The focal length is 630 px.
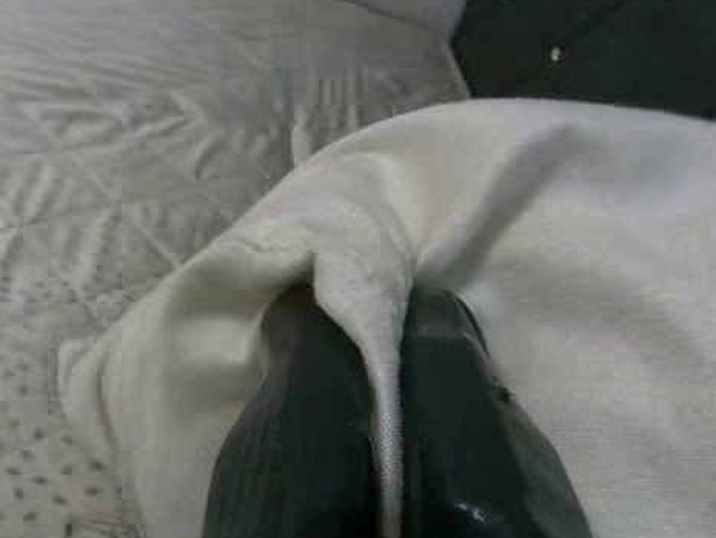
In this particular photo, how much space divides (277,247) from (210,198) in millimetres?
582

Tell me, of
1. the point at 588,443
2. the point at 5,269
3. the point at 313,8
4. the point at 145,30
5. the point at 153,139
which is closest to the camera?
the point at 588,443

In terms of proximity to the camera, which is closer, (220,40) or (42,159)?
(42,159)

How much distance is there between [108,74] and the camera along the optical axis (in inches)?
28.88

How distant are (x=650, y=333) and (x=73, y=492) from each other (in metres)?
0.40

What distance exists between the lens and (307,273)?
0.271 feet

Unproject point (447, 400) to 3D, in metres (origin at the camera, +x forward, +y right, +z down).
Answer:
(0.064, 0.009, 0.013)

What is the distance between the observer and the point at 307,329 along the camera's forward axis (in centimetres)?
7.1

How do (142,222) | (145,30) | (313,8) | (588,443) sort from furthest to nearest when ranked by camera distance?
(313,8) > (145,30) > (142,222) > (588,443)

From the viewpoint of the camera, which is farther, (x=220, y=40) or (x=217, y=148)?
(x=220, y=40)

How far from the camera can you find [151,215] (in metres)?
0.60

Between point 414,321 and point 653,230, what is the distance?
0.05 metres

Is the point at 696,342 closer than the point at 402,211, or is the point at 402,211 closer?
the point at 696,342

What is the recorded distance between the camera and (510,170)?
0.10 m

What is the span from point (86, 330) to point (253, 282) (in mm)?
435

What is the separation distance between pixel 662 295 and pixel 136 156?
63.7cm

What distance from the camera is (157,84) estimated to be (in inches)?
29.92

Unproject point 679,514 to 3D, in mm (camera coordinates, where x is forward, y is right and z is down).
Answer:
(72, 37, 28)

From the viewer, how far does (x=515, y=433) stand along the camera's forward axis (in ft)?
0.20

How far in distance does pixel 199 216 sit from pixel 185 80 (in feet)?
0.86

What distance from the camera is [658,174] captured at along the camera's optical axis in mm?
109

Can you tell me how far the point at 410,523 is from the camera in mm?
61

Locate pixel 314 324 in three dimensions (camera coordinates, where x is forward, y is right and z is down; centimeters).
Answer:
(7.2, -0.5, 0.6)
